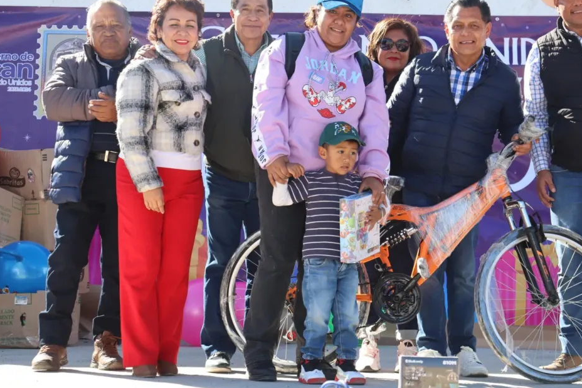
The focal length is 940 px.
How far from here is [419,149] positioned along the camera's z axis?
420 centimetres

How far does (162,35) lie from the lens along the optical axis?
13.2 feet

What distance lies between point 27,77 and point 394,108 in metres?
2.88

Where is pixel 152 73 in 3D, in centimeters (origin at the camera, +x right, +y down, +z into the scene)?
(-57, -50, 391)

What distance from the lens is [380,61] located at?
189 inches

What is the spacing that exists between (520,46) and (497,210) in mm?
1061

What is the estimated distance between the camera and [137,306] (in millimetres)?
3890

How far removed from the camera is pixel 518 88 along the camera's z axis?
169 inches

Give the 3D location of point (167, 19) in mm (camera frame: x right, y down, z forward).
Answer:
(-523, -739, 4005)

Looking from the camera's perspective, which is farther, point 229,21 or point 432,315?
point 229,21

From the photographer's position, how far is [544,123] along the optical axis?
4.26 metres

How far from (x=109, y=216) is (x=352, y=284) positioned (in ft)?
4.13

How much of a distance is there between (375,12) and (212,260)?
255cm

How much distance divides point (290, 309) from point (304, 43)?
1203mm

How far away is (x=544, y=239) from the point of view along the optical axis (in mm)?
3972

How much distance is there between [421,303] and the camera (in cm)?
407

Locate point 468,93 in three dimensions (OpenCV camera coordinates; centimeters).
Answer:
(79, -45, 417)

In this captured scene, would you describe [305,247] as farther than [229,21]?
No

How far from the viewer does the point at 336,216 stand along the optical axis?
369 centimetres

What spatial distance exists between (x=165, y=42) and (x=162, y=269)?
96 cm

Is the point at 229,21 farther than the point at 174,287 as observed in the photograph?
Yes
